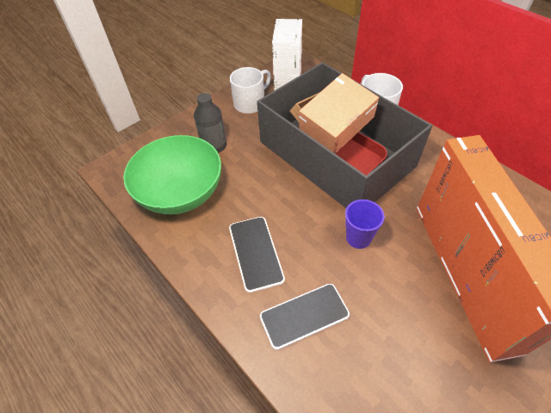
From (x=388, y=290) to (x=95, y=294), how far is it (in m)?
1.183

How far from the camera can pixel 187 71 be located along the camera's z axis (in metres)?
2.298

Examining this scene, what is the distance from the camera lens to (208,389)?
1.268 m

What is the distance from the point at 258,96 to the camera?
3.177 feet

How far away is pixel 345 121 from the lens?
0.765m

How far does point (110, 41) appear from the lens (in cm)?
251.7

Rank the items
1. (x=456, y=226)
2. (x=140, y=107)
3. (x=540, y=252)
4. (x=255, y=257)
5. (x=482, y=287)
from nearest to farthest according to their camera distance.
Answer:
(x=540, y=252), (x=482, y=287), (x=456, y=226), (x=255, y=257), (x=140, y=107)

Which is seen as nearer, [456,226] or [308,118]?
[456,226]

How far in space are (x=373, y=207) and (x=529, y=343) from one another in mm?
311

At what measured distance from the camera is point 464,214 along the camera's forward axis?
0.627 meters

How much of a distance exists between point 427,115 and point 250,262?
924 millimetres

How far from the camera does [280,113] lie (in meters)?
0.911

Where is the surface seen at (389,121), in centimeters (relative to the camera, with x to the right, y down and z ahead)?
(24.7, -18.3, 85.2)

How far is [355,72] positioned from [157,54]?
145.8 centimetres

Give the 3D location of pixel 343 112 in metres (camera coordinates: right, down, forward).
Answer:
(0.133, -0.185, 0.775)

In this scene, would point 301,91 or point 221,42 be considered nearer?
point 301,91

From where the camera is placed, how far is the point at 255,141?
0.935 metres
